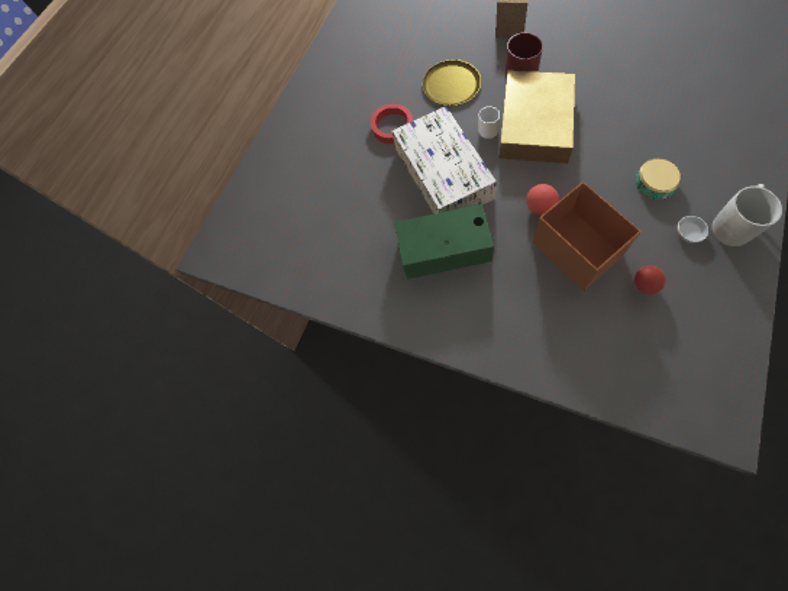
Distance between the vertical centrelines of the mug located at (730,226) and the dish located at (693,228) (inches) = 3.4 in
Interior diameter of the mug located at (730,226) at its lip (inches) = 3.1 in
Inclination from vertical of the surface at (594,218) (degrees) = 1°
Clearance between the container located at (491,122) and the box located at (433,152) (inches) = 2.2 in
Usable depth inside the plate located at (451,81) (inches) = 0.3 in
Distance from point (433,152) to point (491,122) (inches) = 6.1 in
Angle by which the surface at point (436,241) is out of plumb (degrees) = 89°
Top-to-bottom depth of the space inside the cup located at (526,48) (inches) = 3.4 in
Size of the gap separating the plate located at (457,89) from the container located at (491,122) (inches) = 2.7 in
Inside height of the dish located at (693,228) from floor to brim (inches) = 0.6 in
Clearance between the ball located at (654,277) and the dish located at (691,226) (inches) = 3.8 in
